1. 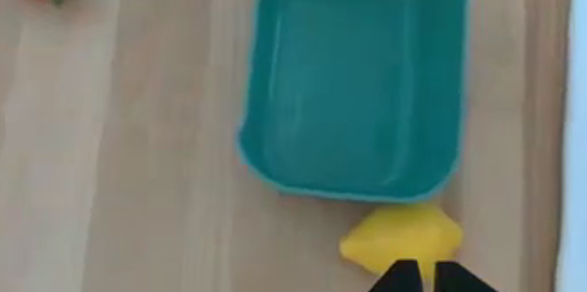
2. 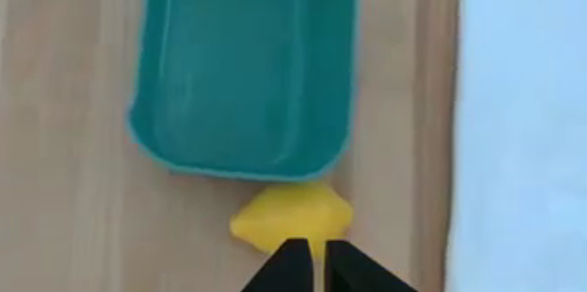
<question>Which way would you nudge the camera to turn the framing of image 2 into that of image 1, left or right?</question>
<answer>Left</answer>
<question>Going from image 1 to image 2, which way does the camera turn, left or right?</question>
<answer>Right</answer>
